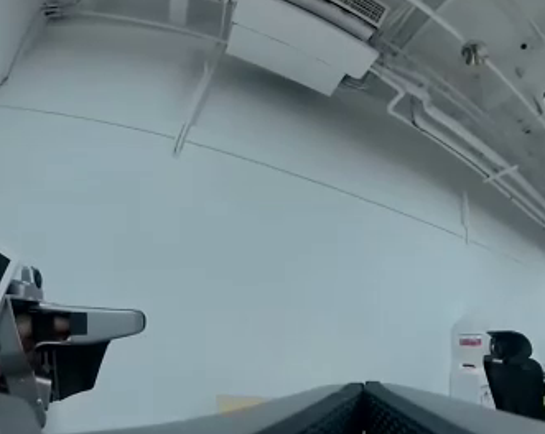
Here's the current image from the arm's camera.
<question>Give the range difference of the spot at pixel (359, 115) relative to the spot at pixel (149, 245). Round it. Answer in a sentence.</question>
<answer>With the spot at pixel (149, 245) set to zero depth, the spot at pixel (359, 115) sits at 3 ft.</answer>
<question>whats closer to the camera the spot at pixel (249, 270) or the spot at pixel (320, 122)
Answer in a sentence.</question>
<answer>In the comparison between the spot at pixel (249, 270) and the spot at pixel (320, 122), the closer to the camera is the spot at pixel (249, 270).</answer>
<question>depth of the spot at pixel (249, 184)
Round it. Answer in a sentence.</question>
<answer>Along the camera's viewing axis, the spot at pixel (249, 184) is 5 ft out.</answer>
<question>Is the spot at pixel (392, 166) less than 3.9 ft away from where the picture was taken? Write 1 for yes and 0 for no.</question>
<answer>0</answer>
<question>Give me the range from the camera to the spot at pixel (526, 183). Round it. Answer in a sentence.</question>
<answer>The distance between the lens and the spot at pixel (526, 183) is 6 ft.</answer>
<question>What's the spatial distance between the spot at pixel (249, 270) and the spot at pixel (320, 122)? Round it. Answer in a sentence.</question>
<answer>Measured in 3D, the distance from the spot at pixel (249, 270) to the spot at pixel (320, 122) is 4 ft.</answer>
